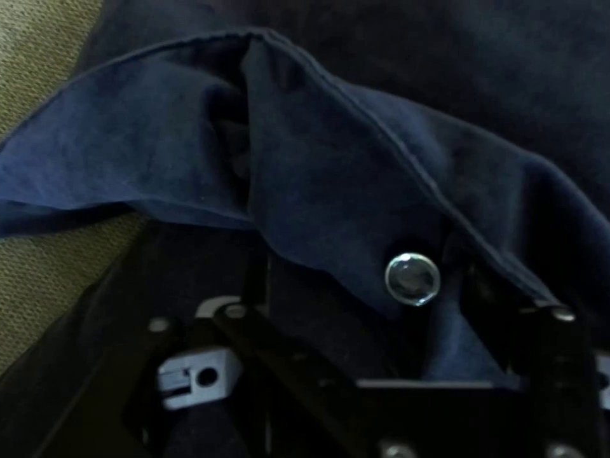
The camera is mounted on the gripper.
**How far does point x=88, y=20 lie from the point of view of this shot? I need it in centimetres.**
Roughly 26.4 centimetres.

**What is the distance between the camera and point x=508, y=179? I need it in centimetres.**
It's about 14.0 centimetres away.

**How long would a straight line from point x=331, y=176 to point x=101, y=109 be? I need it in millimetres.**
Somewhere around 93 millimetres.

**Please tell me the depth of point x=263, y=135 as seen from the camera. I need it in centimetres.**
Approximately 17.1 centimetres.

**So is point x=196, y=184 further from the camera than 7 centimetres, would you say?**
yes

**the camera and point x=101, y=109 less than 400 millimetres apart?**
yes

